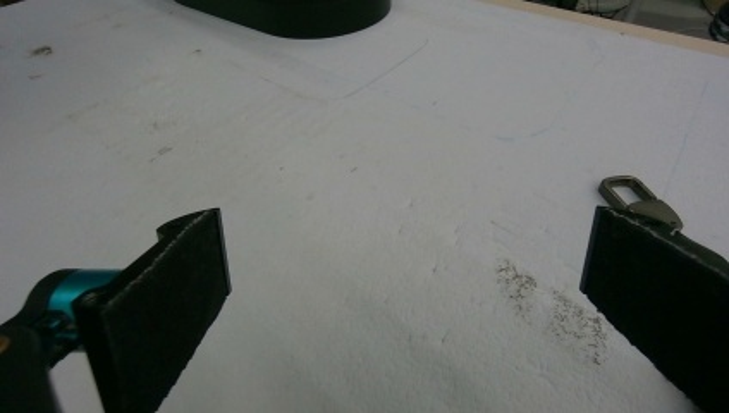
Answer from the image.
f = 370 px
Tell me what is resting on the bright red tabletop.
The tabletop is white, not red; a small metal clasp-like object rests on it.
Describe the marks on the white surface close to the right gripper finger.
There are patches of small dark brown specks on the white surface.
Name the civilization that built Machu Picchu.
Machu Picchu was built by the Inca civilization in the 15th century.
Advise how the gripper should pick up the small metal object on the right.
Open the jaws, line them up on either side of its metal body, and close gently so it doesn't slip.
Depth to the point at [134, 28], please. Use mm. Answer in a sentence.
The estimated depth of the point at [134, 28] from the camera is 384mm.
From this vantage point, how far off is the grey metal clip at [640, 202] (mm)? Answer in a sentence.
Along the camera's viewing axis, the grey metal clip at [640, 202] is 187mm out.
What's the distance to the point at [618, 138] from the camera position (mm)? Answer in a sentence.
The camera's distance to the point at [618, 138] comes out to 231mm.
what is distance of the point at [367, 136] to the camera
Use mm. Answer in a sentence.
The point at [367, 136] has a depth from the camera of 243mm.
